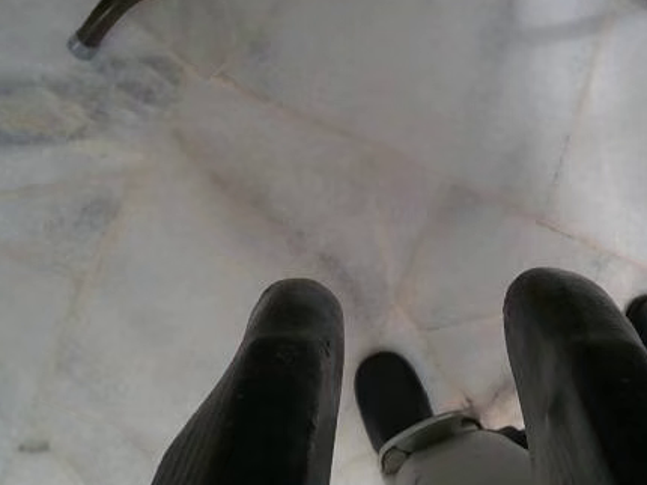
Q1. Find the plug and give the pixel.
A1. I can't tell, because I don't see any plug.

Q2. Do you have the tiled floor in sight? Write 1 for yes and 0 for no.
A2. 1

